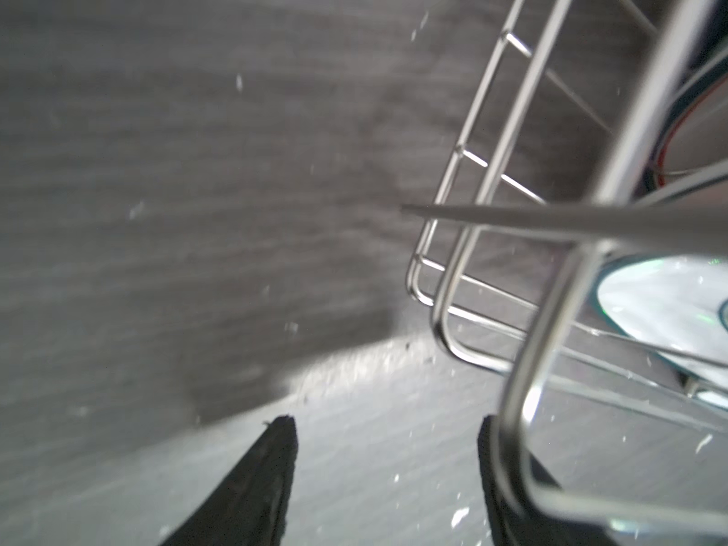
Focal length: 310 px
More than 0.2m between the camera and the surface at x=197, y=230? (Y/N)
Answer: N
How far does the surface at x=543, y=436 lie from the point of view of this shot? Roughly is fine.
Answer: 0.16m
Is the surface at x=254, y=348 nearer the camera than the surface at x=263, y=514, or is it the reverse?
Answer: The surface at x=263, y=514
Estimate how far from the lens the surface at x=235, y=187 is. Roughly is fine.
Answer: 0.09m
